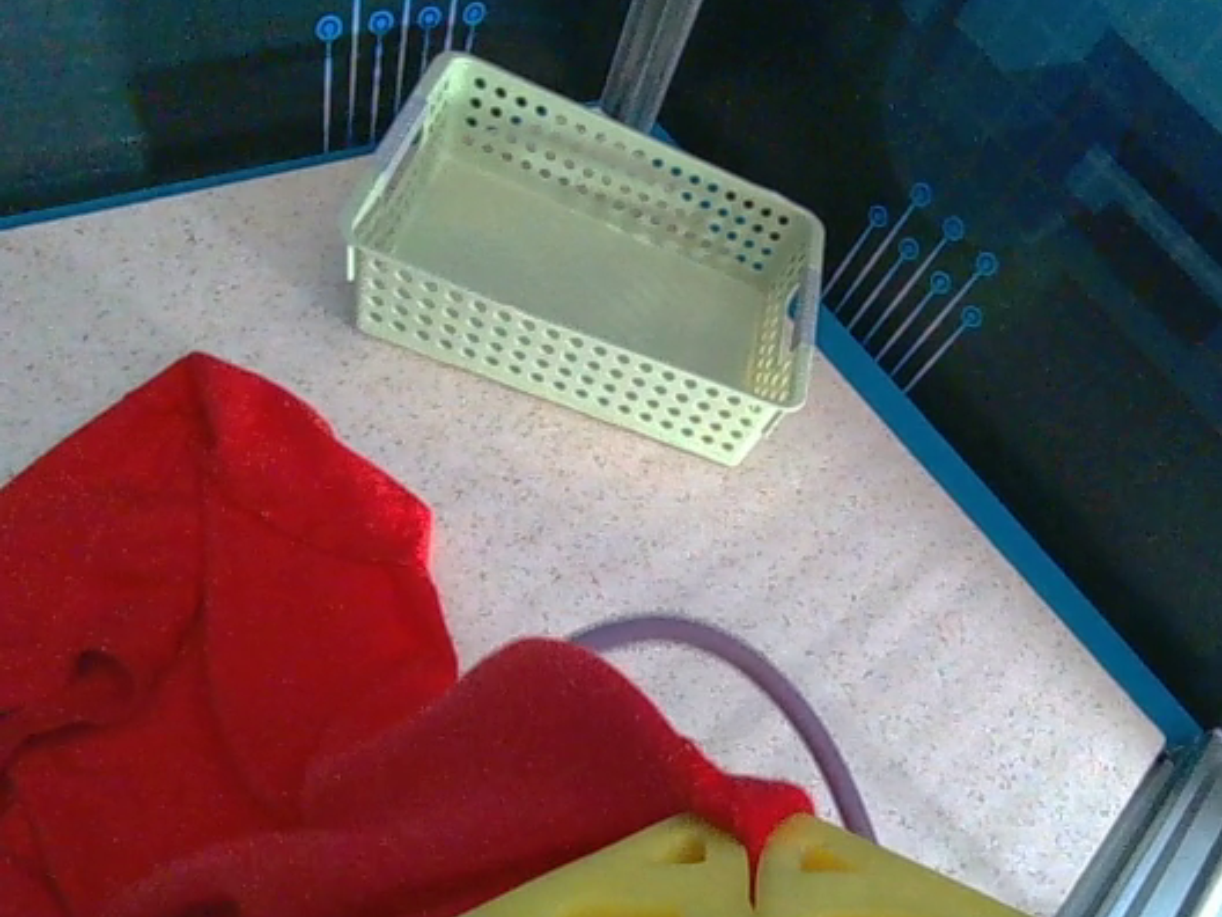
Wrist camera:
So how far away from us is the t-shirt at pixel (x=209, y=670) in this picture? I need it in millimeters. 416 mm
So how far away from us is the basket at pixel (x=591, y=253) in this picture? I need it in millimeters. 686 mm
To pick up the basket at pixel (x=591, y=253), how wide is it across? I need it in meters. 0.292 m
